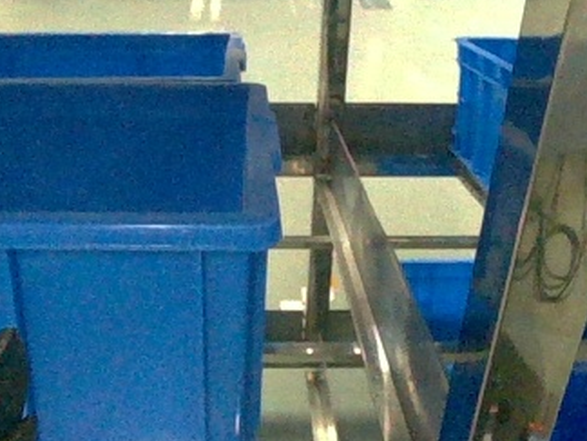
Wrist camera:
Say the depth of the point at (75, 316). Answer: approximately 395 millimeters
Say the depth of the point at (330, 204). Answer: approximately 934 millimeters
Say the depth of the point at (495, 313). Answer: approximately 306 millimeters
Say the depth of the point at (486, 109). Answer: approximately 956 millimeters
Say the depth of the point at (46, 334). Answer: approximately 401 millimeters
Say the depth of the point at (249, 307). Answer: approximately 406 millimeters
